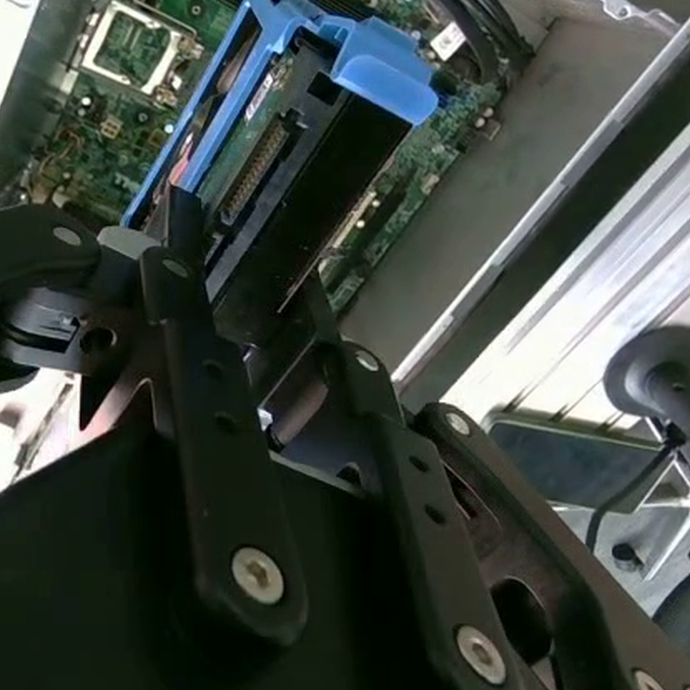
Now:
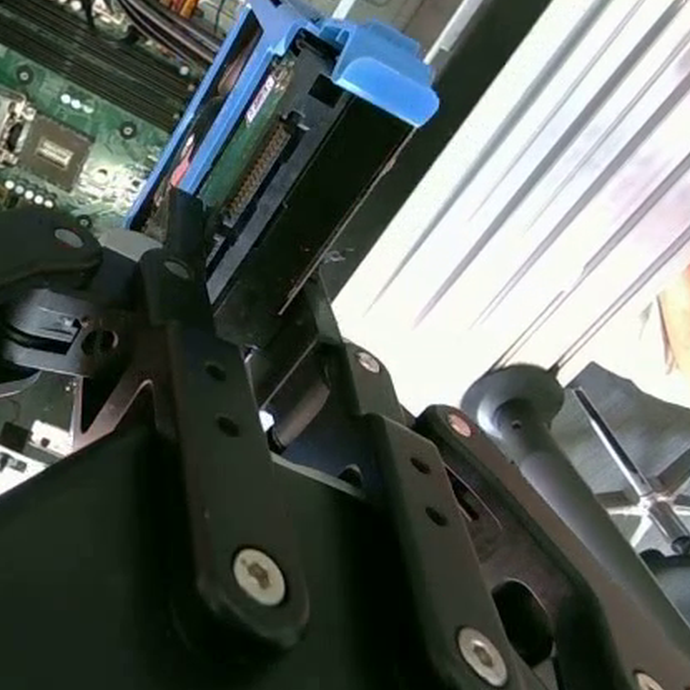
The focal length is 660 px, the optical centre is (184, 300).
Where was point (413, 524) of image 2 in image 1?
on the gripper
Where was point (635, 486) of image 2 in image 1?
[685, 477]
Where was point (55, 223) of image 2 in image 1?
on the gripper
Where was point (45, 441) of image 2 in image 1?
hidden
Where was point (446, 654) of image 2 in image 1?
on the gripper
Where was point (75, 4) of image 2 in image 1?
out of view
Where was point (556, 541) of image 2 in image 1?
on the gripper
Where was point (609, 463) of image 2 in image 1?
hidden
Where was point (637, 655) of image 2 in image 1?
on the gripper
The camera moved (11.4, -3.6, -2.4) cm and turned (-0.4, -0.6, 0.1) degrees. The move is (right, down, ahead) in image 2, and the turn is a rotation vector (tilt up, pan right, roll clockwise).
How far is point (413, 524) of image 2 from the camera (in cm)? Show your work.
Same point in image 1: it moves with the camera, so can't triangulate
Estimated depth ≈ 8.0 cm
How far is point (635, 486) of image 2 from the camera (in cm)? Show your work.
Same point in image 1: (685, 477)
Lens distortion: too large to triangulate
Estimated depth ≈ 144.3 cm
